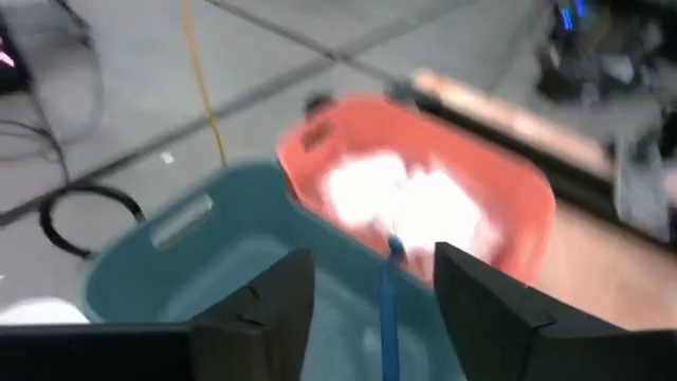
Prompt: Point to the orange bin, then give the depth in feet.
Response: column 529, row 213, 0.9 ft

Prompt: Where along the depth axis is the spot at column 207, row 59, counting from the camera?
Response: 7.2 ft

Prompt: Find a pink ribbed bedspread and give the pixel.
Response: not in this picture

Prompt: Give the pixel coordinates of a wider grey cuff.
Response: not found

